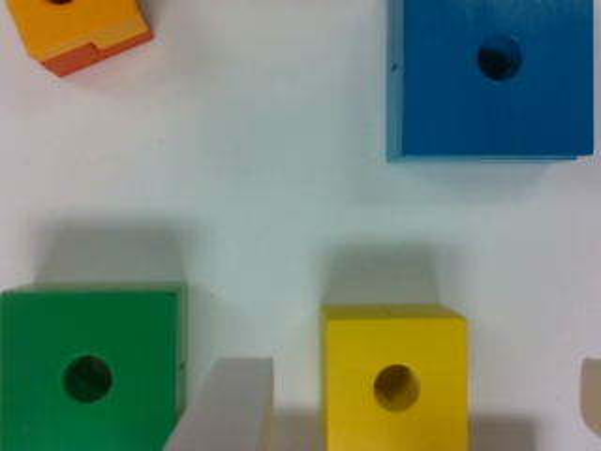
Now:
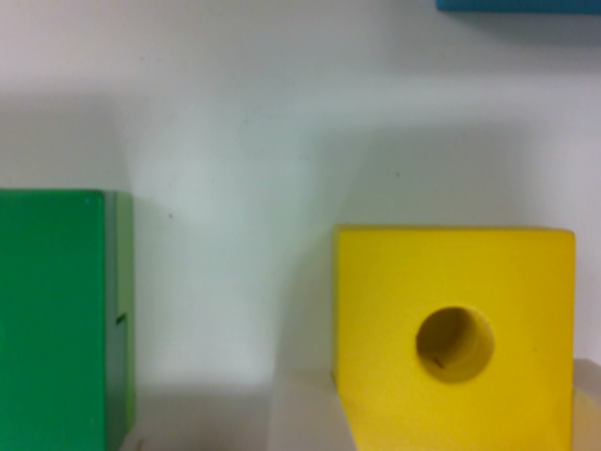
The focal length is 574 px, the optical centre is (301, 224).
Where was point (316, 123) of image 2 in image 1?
[307, 236]
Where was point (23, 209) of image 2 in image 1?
[129, 303]
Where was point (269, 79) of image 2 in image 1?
[277, 209]
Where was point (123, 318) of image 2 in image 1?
[182, 365]
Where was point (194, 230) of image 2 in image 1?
[226, 305]
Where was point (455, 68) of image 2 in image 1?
[399, 202]
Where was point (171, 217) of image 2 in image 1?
[212, 297]
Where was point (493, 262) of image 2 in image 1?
[411, 338]
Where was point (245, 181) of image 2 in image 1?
[260, 274]
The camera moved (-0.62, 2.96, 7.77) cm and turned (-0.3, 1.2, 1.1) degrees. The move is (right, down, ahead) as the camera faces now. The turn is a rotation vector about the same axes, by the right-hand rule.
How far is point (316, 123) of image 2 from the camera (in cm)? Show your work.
Same point in image 1: (307, 236)
Lens distortion: small
Corrected for the turn = (307, 236) rotated by (0.3, -1.2, -1.1) degrees = (295, 233)
Parallax in y = 233 - 123 = 110 px
Pixels from centre = 233 - 224 = 9 px
Depth = (focal length * move down - pixels from centre * move ahead) / parallax = (574 * 2.96 - 9 * 7.77) / 110 = (1699.04 - 69.93) / 110 = 1629.11 / 110 = 14.8 cm
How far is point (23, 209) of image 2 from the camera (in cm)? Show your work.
Same point in image 1: (129, 303)
Lens distortion: small
Corrected for the turn = (129, 303) rotated by (0.3, -1.2, -1.1) degrees = (117, 304)
Parallax in y = 304 - 209 = 95 px
Pixels from centre = 304 - 224 = 80 px
Depth = (focal length * move down - pixels from centre * move ahead) / parallax = (574 * 2.96 - 80 * 7.77) / 95 = (1699.04 - 621.6) / 95 = 1077.44 / 95 = 11.3 cm
